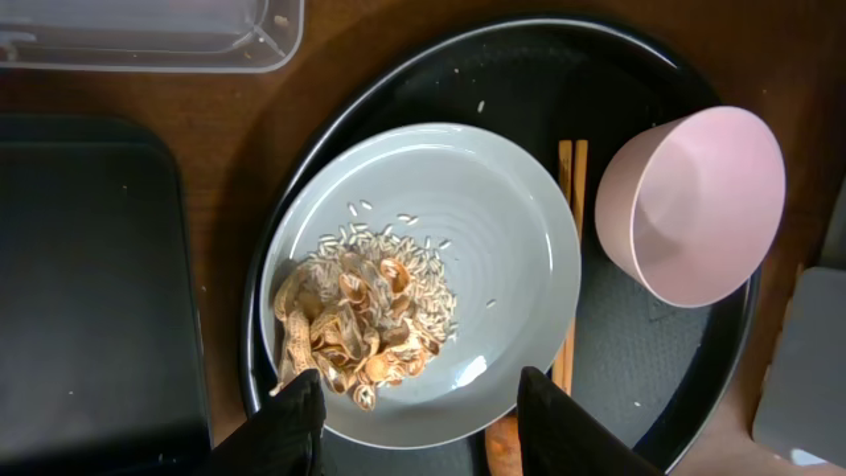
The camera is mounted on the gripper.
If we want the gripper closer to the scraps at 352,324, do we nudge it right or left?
left

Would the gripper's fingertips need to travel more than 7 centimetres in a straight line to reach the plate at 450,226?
yes

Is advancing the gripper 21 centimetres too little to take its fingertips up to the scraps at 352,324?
no

